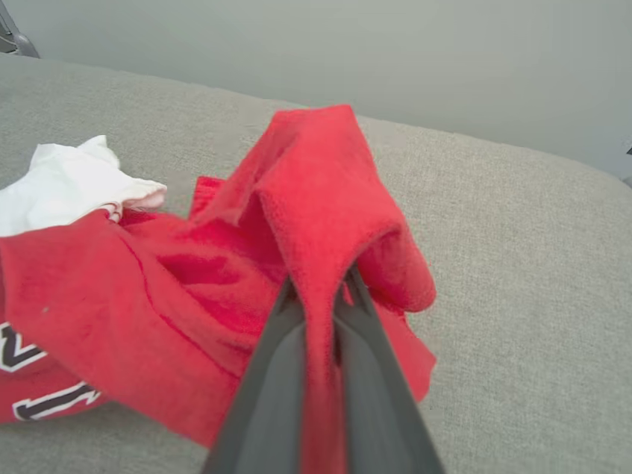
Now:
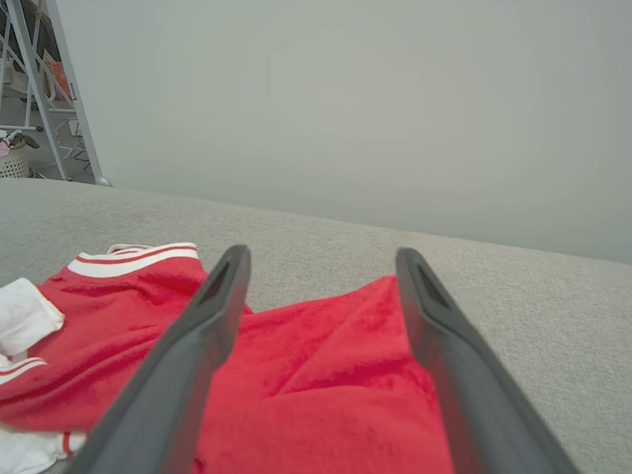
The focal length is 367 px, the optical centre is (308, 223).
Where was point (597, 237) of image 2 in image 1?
[534, 112]
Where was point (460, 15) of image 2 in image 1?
out of view
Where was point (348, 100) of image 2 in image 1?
out of view
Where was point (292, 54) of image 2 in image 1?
out of view
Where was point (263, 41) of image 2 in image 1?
out of view
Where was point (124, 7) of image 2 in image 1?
out of view
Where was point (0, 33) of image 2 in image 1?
out of view
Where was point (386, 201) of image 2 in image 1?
[312, 64]
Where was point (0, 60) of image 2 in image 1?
out of view
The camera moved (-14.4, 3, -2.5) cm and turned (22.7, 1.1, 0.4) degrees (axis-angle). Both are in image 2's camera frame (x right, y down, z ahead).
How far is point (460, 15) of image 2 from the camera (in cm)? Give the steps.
In image 1: out of view, so can't triangulate
Estimated depth ≈ 48.5 cm
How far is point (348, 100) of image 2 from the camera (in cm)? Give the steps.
In image 1: out of view, so can't triangulate
Estimated depth ≈ 58.8 cm
